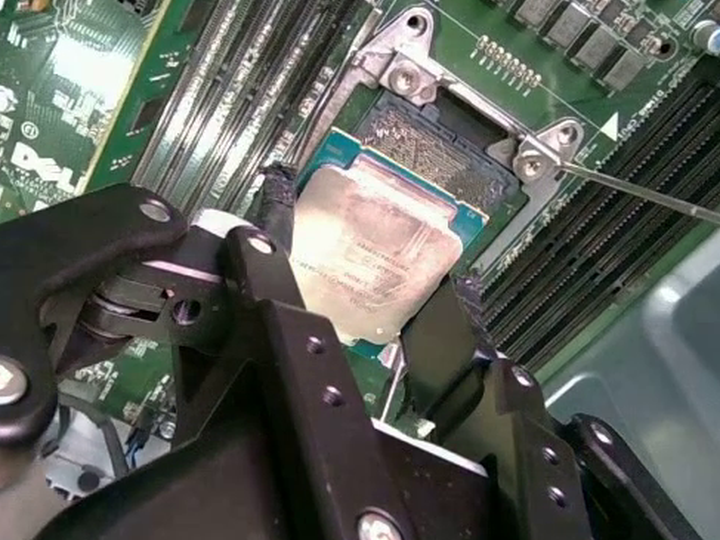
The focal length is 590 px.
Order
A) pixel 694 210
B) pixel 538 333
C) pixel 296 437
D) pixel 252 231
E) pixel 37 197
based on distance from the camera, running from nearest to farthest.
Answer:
pixel 296 437 → pixel 252 231 → pixel 694 210 → pixel 37 197 → pixel 538 333

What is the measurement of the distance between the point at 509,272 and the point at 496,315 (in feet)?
0.059

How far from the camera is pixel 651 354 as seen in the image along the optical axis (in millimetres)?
198

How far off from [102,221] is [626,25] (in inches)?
5.72

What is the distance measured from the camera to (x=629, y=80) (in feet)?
0.547

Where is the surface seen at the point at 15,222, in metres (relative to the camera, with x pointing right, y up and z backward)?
(-0.049, 0.007, -0.080)

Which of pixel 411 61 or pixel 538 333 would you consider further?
pixel 538 333

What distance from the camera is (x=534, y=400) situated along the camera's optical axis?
0.118 metres

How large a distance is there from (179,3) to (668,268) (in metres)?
0.172

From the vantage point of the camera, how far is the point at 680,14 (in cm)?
16.4

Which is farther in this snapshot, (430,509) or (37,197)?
(37,197)

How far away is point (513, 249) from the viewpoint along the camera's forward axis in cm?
19.9

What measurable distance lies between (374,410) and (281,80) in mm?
132

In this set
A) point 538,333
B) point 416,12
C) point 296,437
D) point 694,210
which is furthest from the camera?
point 538,333

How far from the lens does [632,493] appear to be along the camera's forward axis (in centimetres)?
10.2

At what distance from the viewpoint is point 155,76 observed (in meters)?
0.148

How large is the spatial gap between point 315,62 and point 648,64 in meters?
0.093

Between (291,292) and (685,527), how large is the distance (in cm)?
7.7

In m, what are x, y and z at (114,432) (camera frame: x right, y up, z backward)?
(-0.095, -0.063, -0.218)

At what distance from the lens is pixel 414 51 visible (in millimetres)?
166

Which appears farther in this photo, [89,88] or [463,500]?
[89,88]

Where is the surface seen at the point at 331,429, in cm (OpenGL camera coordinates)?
(-0.3, -2.0, -7.1)

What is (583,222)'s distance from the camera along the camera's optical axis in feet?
0.639
